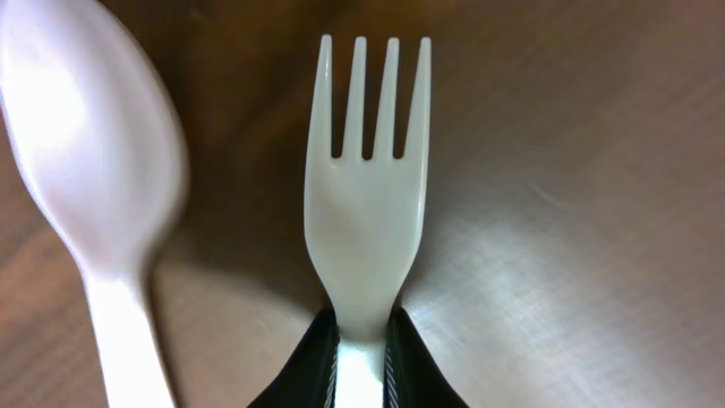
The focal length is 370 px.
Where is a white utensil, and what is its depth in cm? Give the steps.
Position in the image: (364, 194)
Edges: (304, 219), (422, 225)
Size in the image = √((422 − 304)² + (225 − 219)²) = 118 px
True size ≈ 2.7 cm
Distance from the camera = focal length × true size ÷ size in the image = 370 × 2.7 ÷ 118 = 8.5 cm
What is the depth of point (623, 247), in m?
0.091
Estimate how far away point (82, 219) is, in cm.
8.0
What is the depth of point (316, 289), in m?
0.097
